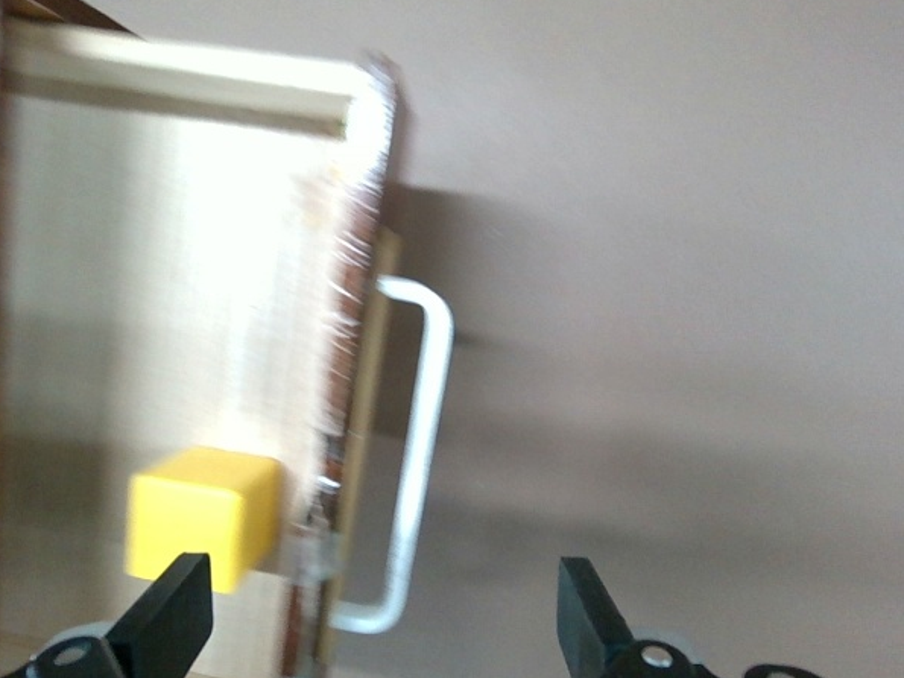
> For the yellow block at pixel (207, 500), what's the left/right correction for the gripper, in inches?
The sideways correction needed to align the end effector with the yellow block at pixel (207, 500) is 3.3in left.
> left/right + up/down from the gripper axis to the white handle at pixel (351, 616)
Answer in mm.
Aligning the claw with the white handle at pixel (351, 616) in the end effector's frame takes 24mm left and 75mm down.
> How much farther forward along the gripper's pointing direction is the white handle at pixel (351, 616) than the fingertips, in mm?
The axial distance from the jaws to the white handle at pixel (351, 616) is 109mm.
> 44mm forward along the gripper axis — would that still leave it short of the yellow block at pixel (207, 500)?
Yes.
